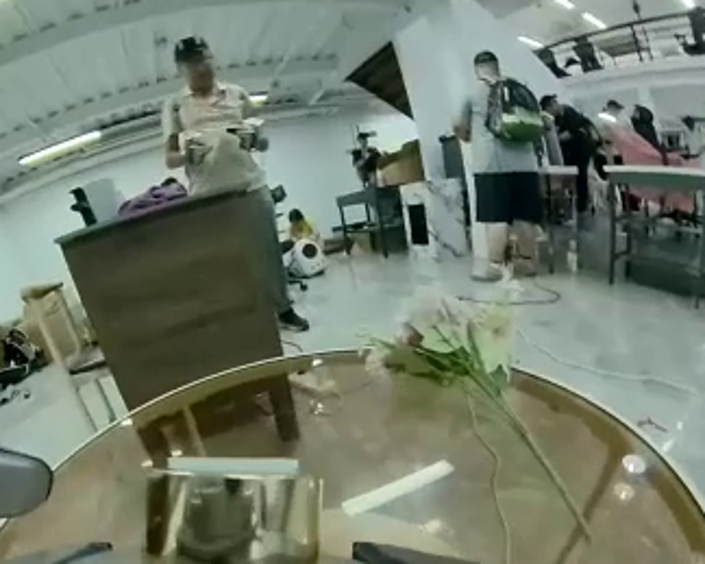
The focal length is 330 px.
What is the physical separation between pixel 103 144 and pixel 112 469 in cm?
549.0

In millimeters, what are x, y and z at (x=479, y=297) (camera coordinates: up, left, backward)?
(-74, -819, -2238)

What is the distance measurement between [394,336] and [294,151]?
5.914 metres

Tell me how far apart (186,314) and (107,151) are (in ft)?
16.940

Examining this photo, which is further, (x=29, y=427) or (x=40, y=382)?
(x=40, y=382)

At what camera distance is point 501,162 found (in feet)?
8.473

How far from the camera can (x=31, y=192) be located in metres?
3.738

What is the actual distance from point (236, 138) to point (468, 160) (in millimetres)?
2461

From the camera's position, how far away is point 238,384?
17.38 inches

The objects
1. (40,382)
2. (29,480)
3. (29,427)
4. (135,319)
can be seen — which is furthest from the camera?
(40,382)

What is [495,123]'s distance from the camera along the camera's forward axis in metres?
2.453

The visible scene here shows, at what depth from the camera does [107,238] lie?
62.9 cm

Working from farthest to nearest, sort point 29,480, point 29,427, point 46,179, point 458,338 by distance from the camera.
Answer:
1. point 46,179
2. point 29,427
3. point 458,338
4. point 29,480

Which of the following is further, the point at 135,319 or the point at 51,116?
the point at 51,116

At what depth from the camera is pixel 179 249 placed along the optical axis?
72.7cm

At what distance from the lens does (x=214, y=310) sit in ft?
2.552

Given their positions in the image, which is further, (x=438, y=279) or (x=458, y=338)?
(x=438, y=279)

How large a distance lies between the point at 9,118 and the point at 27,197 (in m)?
1.779

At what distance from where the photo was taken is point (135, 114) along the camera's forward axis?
4066 millimetres

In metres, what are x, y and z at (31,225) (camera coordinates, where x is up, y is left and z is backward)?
(1.319, 4.820, -3.751)

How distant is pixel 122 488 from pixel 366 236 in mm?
4849

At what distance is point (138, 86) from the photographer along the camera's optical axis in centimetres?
353.5

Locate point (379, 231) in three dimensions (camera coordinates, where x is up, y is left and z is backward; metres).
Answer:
(0.655, -0.361, -4.646)
